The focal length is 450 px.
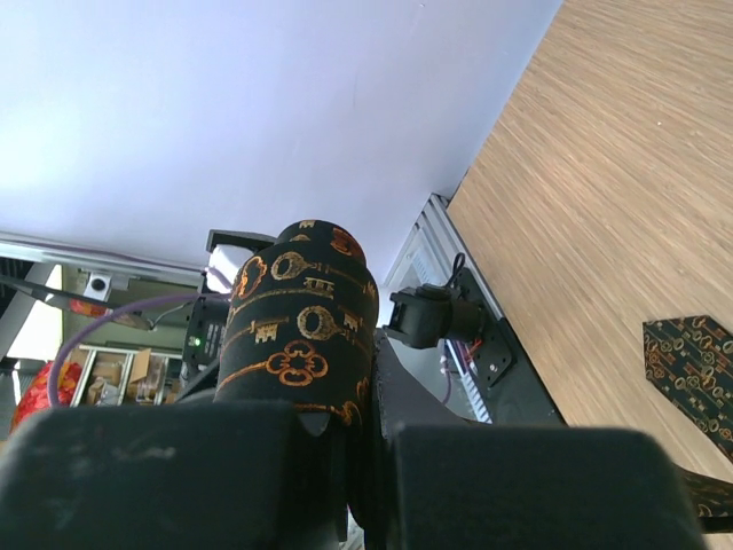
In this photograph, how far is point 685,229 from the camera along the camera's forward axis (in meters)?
0.42

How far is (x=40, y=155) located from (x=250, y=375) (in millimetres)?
830

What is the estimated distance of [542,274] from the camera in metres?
0.58

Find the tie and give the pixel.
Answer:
(299,327)

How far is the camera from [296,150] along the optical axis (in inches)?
31.01

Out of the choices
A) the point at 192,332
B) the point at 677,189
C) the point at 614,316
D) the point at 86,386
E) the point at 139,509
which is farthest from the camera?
the point at 86,386

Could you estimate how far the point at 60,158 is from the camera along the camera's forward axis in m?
0.72

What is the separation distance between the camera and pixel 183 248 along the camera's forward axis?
881 mm

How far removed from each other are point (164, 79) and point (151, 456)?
77.2 cm

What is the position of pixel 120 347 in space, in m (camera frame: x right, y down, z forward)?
(-2.220, 0.656, 3.992)

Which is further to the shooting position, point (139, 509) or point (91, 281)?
point (91, 281)

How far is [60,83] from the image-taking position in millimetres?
654

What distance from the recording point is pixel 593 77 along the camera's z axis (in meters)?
0.56

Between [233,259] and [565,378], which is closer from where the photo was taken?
[565,378]

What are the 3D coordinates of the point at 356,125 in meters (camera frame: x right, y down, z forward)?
(-0.020, -0.258, 0.775)

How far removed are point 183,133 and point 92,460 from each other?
798mm

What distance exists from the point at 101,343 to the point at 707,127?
14.789 ft

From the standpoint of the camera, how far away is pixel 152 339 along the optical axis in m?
4.11
